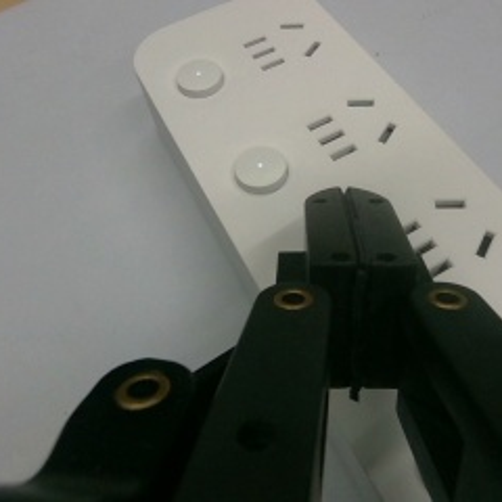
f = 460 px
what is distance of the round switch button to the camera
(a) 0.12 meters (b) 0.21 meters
a
